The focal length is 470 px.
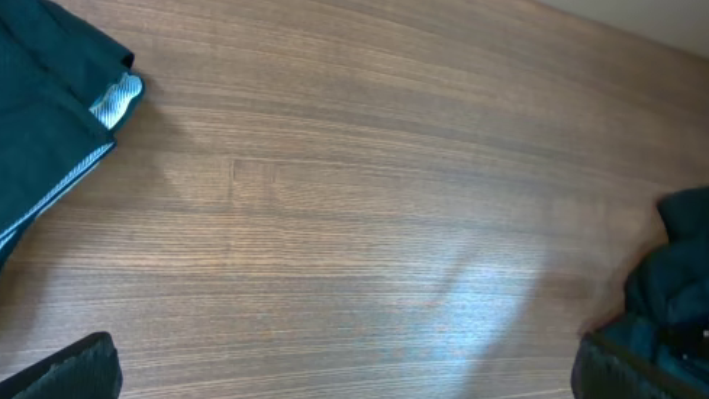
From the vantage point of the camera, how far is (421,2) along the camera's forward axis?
555 mm

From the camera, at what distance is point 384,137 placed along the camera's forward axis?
0.487m

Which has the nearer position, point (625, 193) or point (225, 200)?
point (225, 200)

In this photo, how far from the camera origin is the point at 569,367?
0.519m

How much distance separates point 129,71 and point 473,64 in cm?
39.9

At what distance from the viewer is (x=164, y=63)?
40.7 cm

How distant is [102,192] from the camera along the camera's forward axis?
36.2 cm

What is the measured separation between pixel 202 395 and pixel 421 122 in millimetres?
337

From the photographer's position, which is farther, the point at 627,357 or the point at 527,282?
the point at 527,282

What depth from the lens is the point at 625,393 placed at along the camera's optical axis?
7.9cm

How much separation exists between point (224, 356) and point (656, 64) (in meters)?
0.765

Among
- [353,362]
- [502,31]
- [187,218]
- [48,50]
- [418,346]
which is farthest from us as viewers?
[502,31]

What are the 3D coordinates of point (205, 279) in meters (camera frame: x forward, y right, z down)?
(0.380, -0.121, 0.064)

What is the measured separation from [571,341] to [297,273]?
32.9cm

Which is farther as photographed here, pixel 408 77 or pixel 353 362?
pixel 408 77

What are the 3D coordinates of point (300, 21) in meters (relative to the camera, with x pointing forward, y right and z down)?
(0.477, -0.055, -0.182)

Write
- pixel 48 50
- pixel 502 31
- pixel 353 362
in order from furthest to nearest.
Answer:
1. pixel 502 31
2. pixel 353 362
3. pixel 48 50

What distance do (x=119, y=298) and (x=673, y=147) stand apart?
2.501 feet

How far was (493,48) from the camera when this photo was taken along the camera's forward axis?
588mm

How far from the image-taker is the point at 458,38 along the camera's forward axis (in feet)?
1.858

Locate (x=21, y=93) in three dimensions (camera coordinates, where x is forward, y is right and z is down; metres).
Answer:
(0.279, -0.202, -0.064)

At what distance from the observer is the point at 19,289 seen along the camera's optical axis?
1.069 ft

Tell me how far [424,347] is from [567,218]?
258 mm
